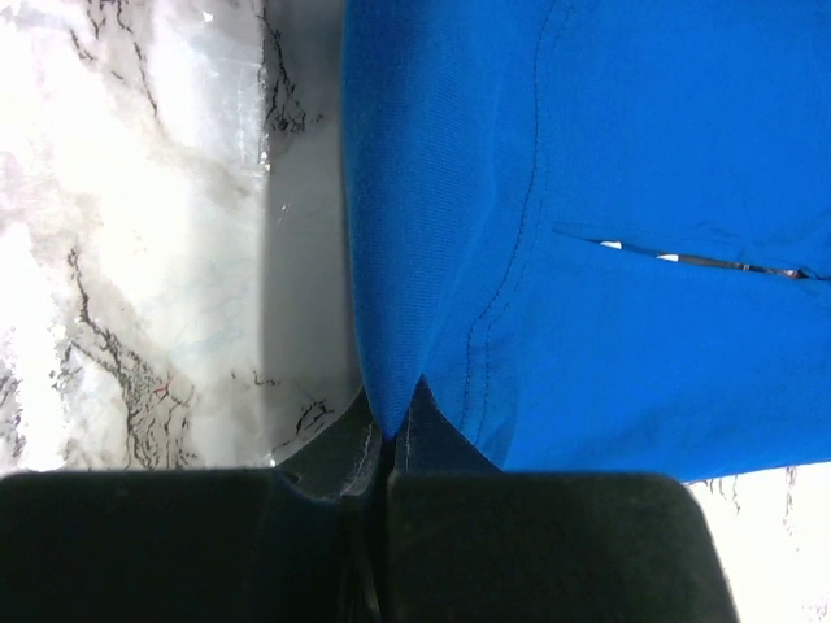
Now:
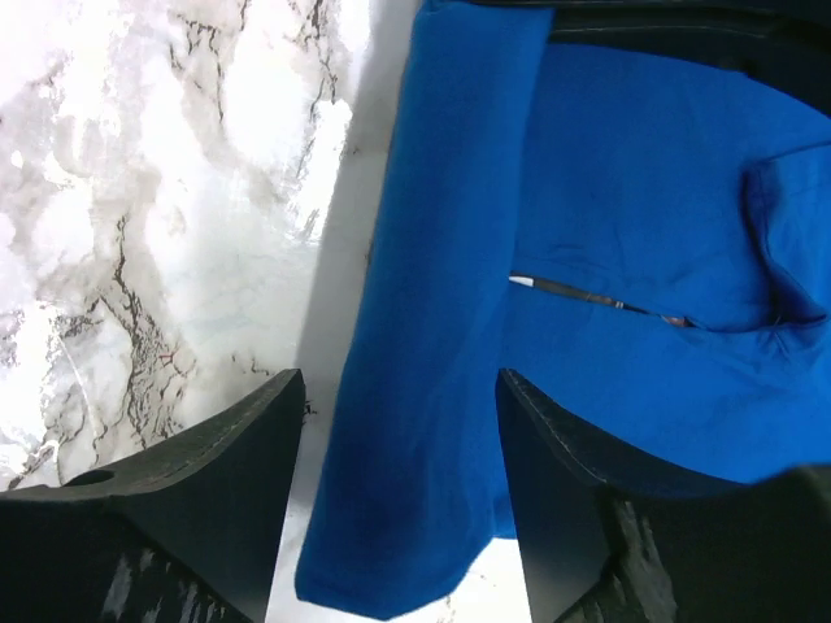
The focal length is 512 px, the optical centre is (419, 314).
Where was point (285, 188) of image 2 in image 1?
[248, 179]
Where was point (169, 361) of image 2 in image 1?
[165, 394]
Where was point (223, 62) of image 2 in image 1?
[141, 41]
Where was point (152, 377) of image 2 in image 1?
[151, 413]
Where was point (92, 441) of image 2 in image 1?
hidden
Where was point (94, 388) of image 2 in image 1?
[92, 439]
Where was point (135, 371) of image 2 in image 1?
[132, 412]
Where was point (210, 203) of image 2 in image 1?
[168, 213]
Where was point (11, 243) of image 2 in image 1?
out of view
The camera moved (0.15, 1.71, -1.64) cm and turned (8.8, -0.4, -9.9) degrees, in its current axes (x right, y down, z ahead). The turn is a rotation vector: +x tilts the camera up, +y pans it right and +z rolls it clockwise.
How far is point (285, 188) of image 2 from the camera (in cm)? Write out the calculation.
In image 1: (248, 179)
Lens distortion: small
With the camera's turn undone = (248, 179) rotated by (-8.8, 0.4, 9.9) degrees = (276, 234)
Parallax in y = 234 − 188 = 46 px
Pixels from centre = 234 − 314 = -80 px
Depth = (focal length × move down − pixels from centre × move ahead) / parallax = (512 × 1.71 − (-80) × (-1.64)) / 46 = (875.52 − 131.2) / 46 = 744.32 / 46 = 16.2 cm
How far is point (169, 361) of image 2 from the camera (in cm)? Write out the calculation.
In image 1: (165, 394)
Lens distortion: small
With the camera's turn undone = (165, 394) rotated by (-8.8, 0.4, 9.9) degrees = (145, 430)
Parallax in y = 430 − 361 = 69 px
Pixels from centre = 430 − 314 = 116 px
Depth = (focal length × move down − pixels from centre × move ahead) / parallax = (512 × 1.71 − 116 × (-1.64)) / 69 = (875.52 − (-190.24)) / 69 = 1065.76 / 69 = 15.4 cm
